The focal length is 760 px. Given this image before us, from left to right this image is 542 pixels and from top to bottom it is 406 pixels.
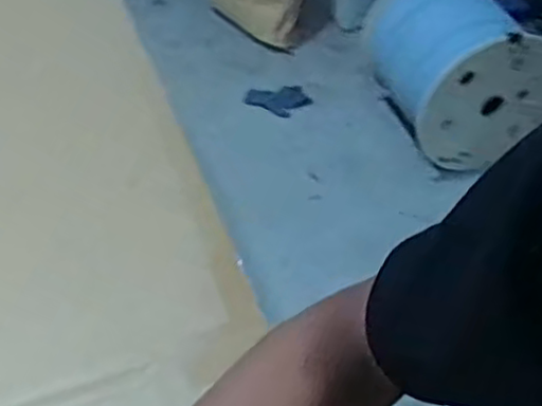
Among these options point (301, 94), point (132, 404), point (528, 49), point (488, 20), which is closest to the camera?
point (132, 404)

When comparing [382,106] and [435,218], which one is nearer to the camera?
[435,218]

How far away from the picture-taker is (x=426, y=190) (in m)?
1.711

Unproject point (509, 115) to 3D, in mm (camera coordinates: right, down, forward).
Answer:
(521, -191, 1659)

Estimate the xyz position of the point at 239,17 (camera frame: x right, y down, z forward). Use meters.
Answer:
(-0.085, -0.507, 2.089)

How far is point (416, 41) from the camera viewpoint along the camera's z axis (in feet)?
5.849

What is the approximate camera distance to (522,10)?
1.948m

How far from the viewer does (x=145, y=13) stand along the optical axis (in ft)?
6.718

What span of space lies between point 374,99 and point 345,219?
362 millimetres

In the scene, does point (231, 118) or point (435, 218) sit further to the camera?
point (231, 118)

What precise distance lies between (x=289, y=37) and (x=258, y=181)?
1.796ft

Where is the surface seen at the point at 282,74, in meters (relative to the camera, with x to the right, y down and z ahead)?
(0.029, -0.337, 1.999)

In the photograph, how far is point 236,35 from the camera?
208.6cm

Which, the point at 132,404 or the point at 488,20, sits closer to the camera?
the point at 132,404

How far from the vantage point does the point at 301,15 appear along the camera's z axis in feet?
6.874

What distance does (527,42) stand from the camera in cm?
155.7

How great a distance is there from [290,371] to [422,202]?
52.46 inches

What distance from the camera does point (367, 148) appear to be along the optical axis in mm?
1772

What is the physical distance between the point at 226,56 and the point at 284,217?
59.1 cm

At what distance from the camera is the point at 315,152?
181.0 centimetres

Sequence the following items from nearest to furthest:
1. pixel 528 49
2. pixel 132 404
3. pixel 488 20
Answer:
pixel 132 404
pixel 528 49
pixel 488 20

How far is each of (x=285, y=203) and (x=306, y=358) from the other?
1.267 meters

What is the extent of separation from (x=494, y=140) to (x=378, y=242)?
1.206ft
